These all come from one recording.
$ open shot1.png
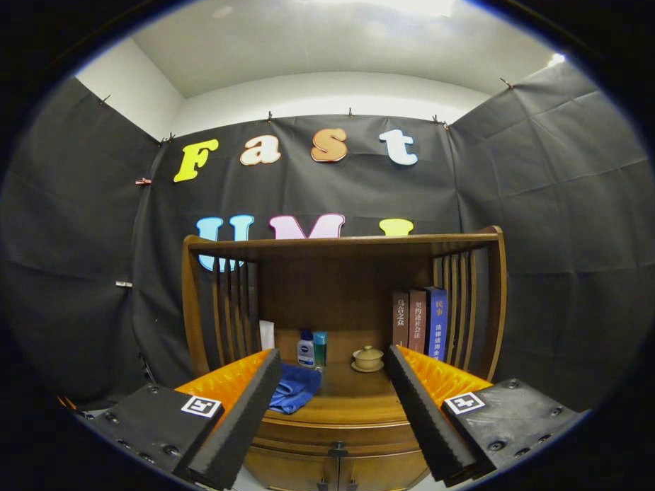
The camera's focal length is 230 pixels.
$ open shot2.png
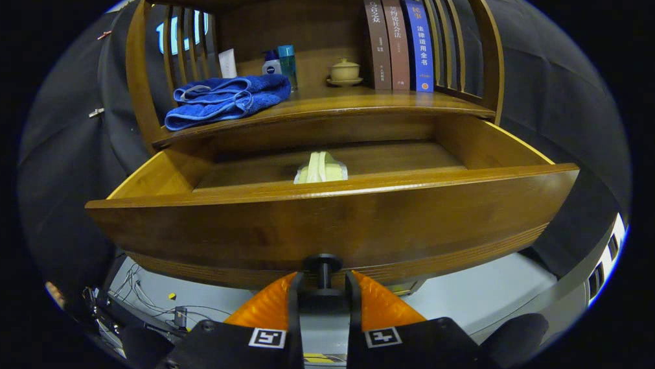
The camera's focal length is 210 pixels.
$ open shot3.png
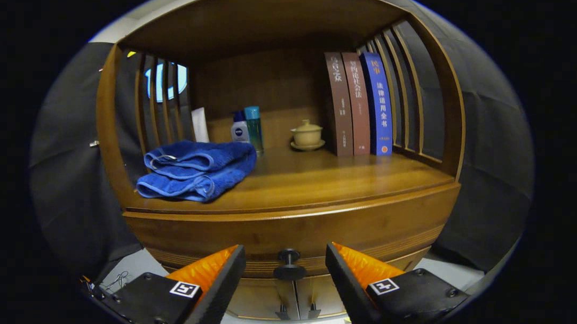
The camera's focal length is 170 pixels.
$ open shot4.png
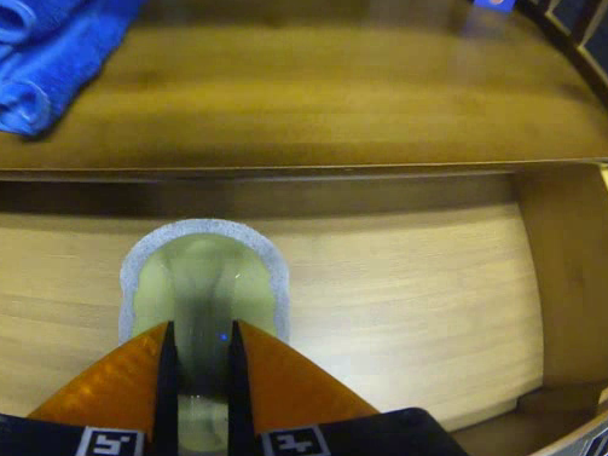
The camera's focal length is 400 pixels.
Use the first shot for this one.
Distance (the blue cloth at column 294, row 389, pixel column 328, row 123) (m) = 1.57
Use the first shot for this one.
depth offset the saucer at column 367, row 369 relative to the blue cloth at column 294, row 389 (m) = 0.16
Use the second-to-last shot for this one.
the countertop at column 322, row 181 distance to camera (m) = 0.24
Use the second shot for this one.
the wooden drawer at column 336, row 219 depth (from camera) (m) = 0.12
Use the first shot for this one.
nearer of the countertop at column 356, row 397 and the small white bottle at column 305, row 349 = countertop
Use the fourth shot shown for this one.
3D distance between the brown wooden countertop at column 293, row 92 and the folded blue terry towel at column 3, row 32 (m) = 0.15
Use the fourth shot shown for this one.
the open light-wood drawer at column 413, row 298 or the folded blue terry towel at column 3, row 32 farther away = open light-wood drawer
